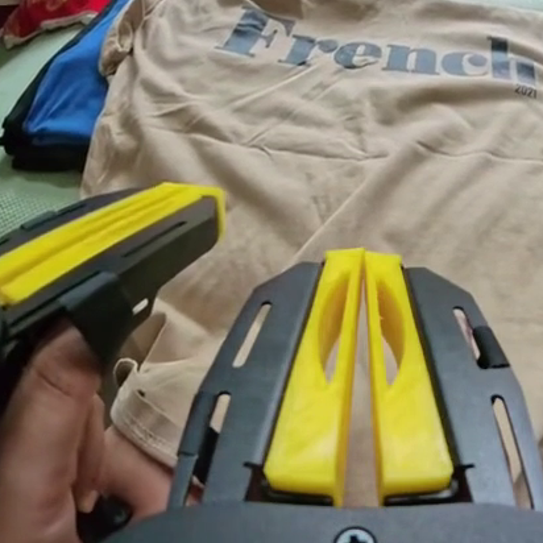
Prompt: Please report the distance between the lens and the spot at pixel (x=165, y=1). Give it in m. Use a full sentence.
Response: The spot at pixel (x=165, y=1) is at a depth of 0.455 m.

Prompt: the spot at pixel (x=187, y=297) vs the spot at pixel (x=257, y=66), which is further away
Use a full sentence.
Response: Out of the spot at pixel (x=187, y=297) and the spot at pixel (x=257, y=66), the one further from the camera is the spot at pixel (x=257, y=66).

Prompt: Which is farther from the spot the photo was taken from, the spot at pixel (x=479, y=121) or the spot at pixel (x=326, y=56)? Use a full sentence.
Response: Comparing the spot at pixel (x=479, y=121) with the spot at pixel (x=326, y=56), the object at greater depth is the spot at pixel (x=326, y=56).

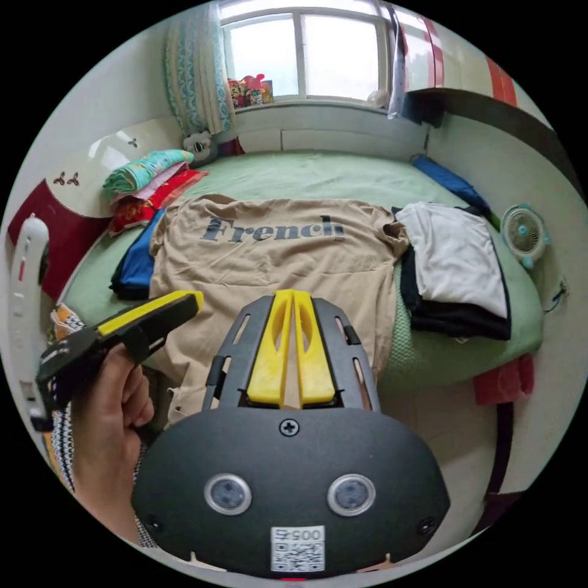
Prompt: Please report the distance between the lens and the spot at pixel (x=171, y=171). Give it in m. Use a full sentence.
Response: The spot at pixel (x=171, y=171) is at a depth of 0.742 m.

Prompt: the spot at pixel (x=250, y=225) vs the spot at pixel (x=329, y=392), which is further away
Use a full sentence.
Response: Out of the spot at pixel (x=250, y=225) and the spot at pixel (x=329, y=392), the one further from the camera is the spot at pixel (x=250, y=225).

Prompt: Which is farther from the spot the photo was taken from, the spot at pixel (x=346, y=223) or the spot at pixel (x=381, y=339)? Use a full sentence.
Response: Comparing the spot at pixel (x=346, y=223) with the spot at pixel (x=381, y=339), the object at greater depth is the spot at pixel (x=346, y=223).

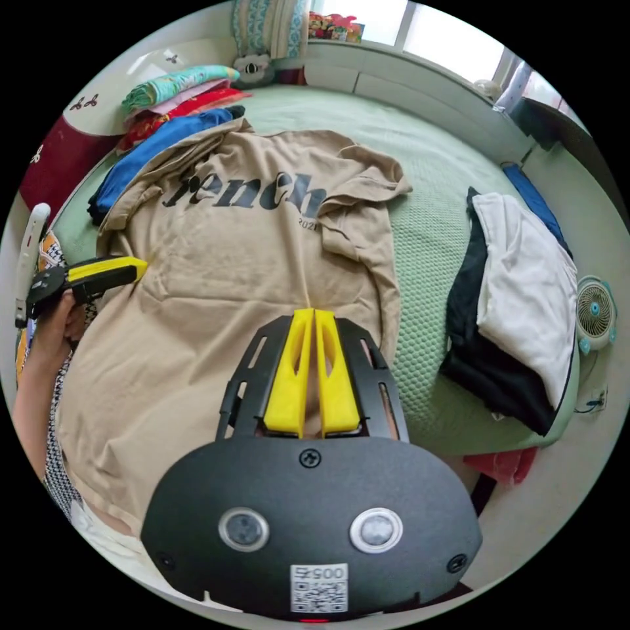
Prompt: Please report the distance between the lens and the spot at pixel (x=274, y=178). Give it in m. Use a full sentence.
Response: The spot at pixel (x=274, y=178) is at a depth of 0.247 m.

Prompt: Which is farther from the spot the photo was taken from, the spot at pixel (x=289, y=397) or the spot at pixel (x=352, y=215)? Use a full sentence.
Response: Comparing the spot at pixel (x=289, y=397) with the spot at pixel (x=352, y=215), the object at greater depth is the spot at pixel (x=352, y=215).

